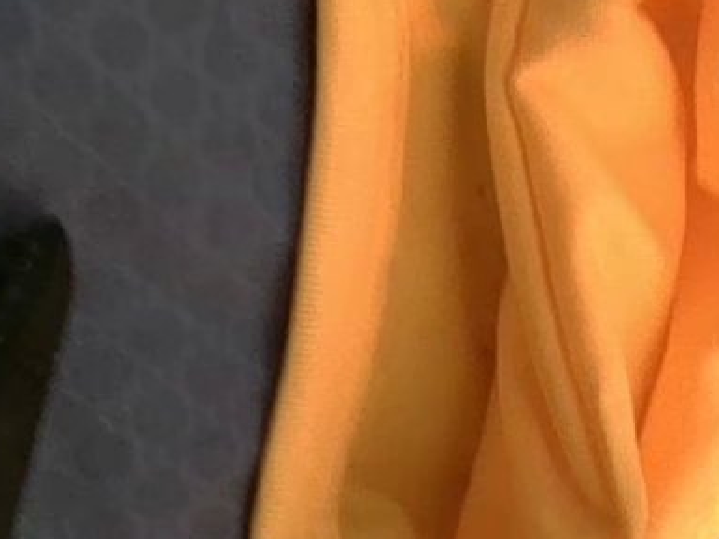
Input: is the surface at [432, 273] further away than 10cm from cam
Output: Yes.
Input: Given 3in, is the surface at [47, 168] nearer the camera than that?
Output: No.
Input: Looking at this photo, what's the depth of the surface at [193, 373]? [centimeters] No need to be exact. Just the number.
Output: 13
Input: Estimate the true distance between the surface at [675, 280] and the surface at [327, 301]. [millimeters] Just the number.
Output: 48
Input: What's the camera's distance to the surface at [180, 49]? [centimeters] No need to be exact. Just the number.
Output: 13
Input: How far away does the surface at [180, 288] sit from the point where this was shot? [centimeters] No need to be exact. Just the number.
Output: 13
